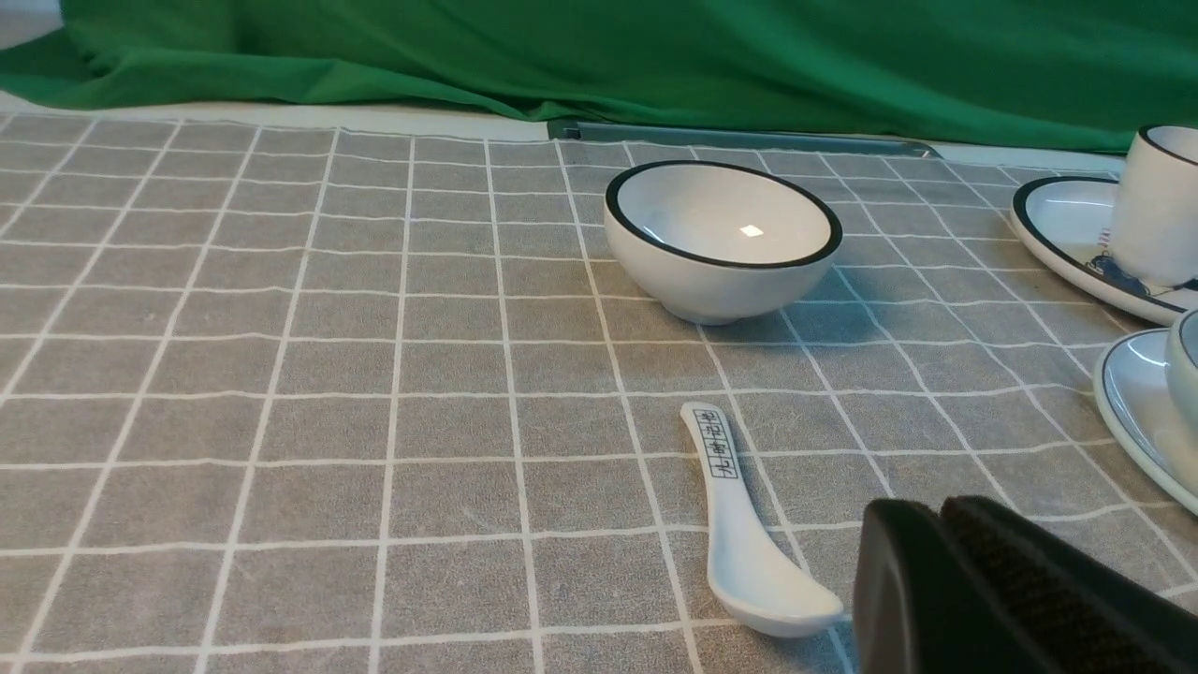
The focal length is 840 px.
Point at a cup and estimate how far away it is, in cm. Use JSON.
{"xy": [1154, 218], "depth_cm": 47.7}
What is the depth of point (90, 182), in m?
0.471
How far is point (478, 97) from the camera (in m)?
0.605
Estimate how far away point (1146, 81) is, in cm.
68.1
